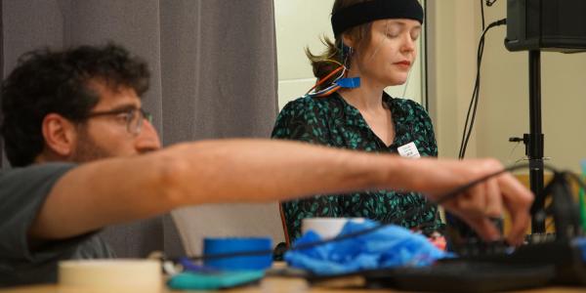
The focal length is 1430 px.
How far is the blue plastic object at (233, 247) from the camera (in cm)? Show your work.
Edges: (202, 253), (271, 253)
Actual span ≈ 8.8 cm
Span in pixels = 271 - 202 = 69 px
Depth = focal length · actual span / span in pixels = 1430 · 8.8 / 69 = 182.4 cm
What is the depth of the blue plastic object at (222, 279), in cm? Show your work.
Edges: (167, 281), (260, 279)
Actual span ≈ 11.1 cm
Span in pixels = √((260 - 167)² + (281 - 279)²) = 93 px
Depth = focal length · actual span / span in pixels = 1430 · 11.1 / 93 = 170.7 cm
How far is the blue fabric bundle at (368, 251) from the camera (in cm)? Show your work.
Edges: (285, 260), (435, 246)
Actual span ≈ 18.9 cm
Span in pixels = √((435 - 285)² + (260 - 246)²) = 151 px
Depth = focal length · actual span / span in pixels = 1430 · 18.9 / 151 = 179.0 cm
